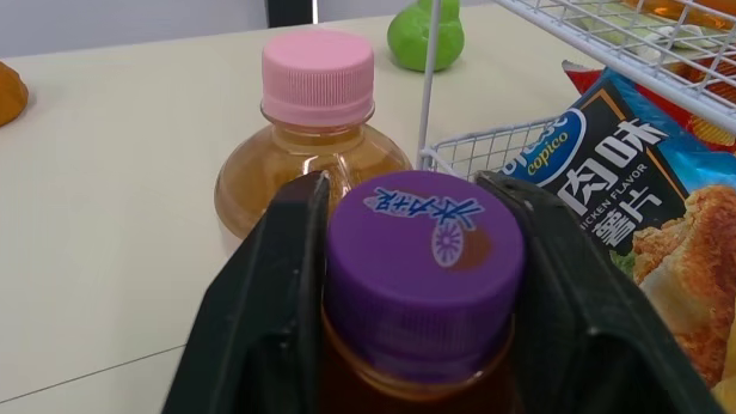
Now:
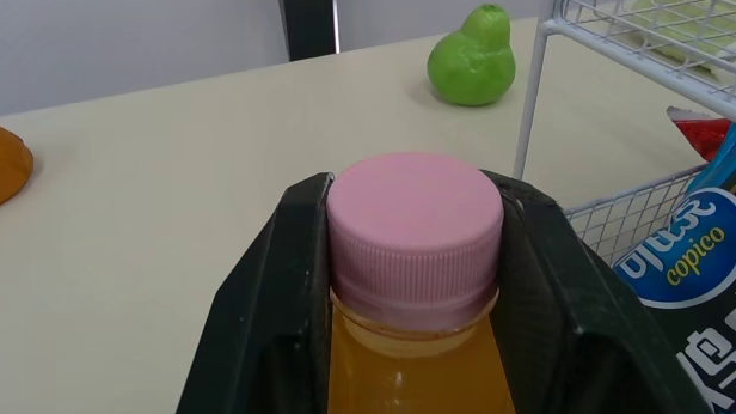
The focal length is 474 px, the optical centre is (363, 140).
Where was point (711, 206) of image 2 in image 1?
[565, 119]
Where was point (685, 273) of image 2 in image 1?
[539, 165]
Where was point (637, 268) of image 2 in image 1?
[510, 168]
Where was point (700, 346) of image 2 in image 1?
hidden
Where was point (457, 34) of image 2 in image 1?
[414, 7]
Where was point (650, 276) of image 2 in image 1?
[518, 172]
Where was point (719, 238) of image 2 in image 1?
[564, 139]
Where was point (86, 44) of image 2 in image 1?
[77, 3]
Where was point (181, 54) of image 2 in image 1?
[166, 19]
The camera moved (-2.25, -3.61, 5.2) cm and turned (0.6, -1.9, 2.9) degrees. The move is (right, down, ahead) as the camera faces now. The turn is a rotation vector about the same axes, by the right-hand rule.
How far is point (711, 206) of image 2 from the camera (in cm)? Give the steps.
In image 1: (565, 119)
Lens distortion: small
With the camera's turn undone = (565, 119) rotated by (-0.6, 1.9, -2.9) degrees = (583, 113)
Shift in x = 583 - 711 = -128 px
Pixels from centre = 583 - 363 = 220 px
Depth = (focal length · move right - pixels from centre · move ahead) / shift = (474 · (-2.25) - 220 · 5.2) / (-128) = (-1066.5 - 1144) / (-128) = -2210.5 / (-128) = 17.3 cm
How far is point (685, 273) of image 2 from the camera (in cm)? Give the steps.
In image 1: (539, 165)
Lens distortion: small
With the camera's turn undone = (539, 165) rotated by (-0.6, 1.9, -2.9) degrees = (558, 161)
Shift in x = 558 - 685 = -127 px
Pixels from centre = 558 - 363 = 195 px
Depth = (focal length · move right - pixels from centre · move ahead) / shift = (474 · (-2.25) - 195 · 5.2) / (-127) = (-1066.5 - 1014) / (-127) = -2080.5 / (-127) = 16.4 cm
